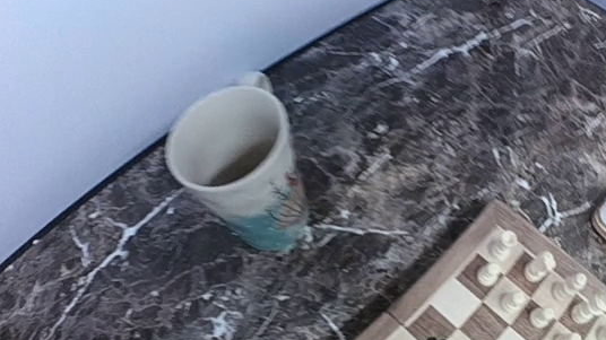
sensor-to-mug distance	32.7 centimeters
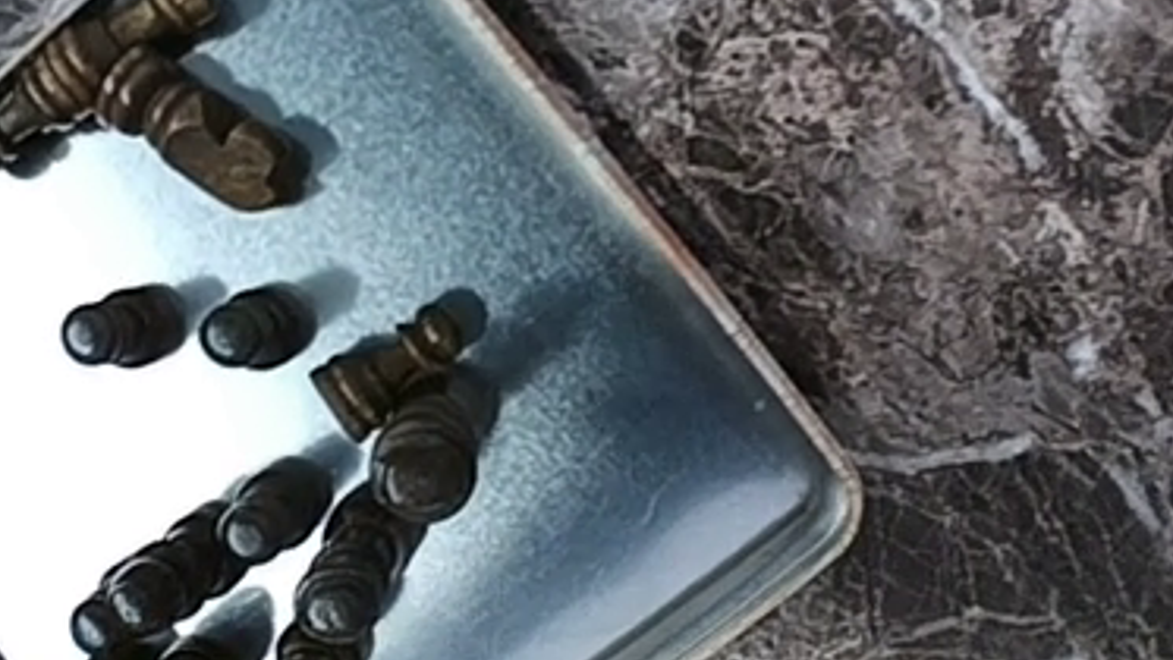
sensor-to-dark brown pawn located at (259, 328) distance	18.9 centimeters
